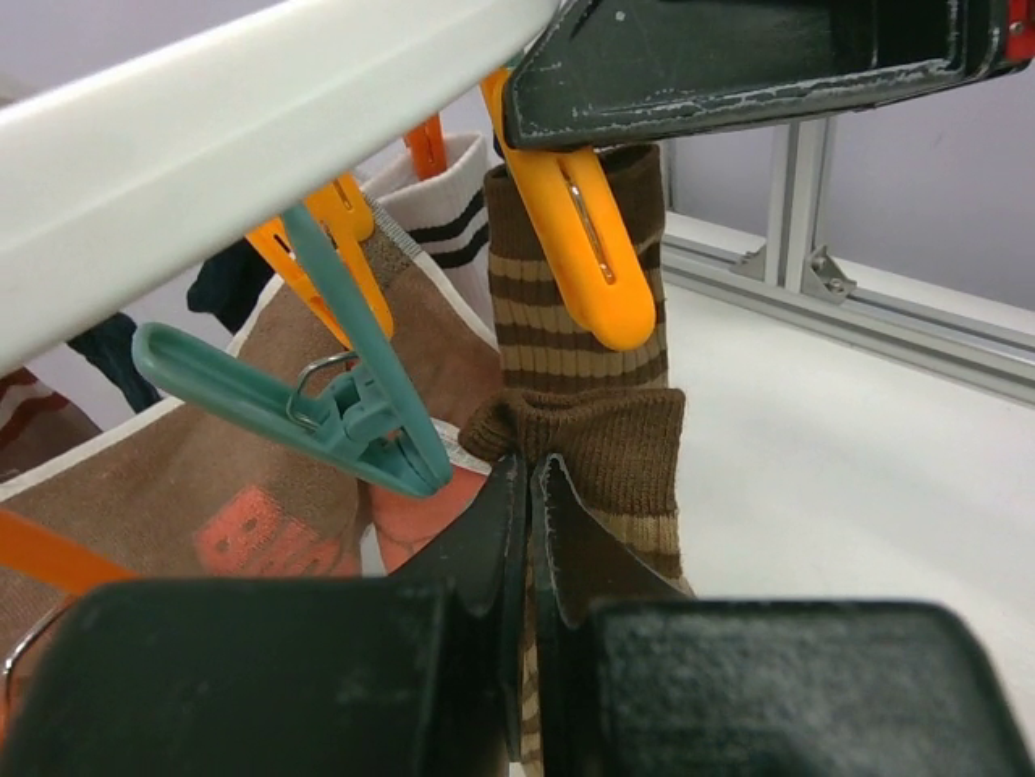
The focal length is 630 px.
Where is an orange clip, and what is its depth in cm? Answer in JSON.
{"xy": [581, 243], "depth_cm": 12.3}
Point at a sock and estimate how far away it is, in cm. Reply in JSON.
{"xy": [613, 462], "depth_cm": 14.9}
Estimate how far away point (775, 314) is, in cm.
66.2
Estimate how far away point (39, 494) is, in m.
0.26
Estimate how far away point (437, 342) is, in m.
0.27
